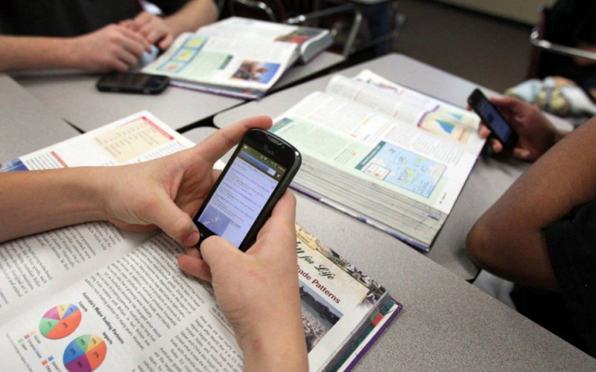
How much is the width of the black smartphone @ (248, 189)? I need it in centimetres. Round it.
around 6 centimetres
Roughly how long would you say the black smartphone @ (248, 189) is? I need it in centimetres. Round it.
around 12 centimetres
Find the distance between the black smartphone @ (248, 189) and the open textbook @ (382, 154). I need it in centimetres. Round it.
around 22 centimetres
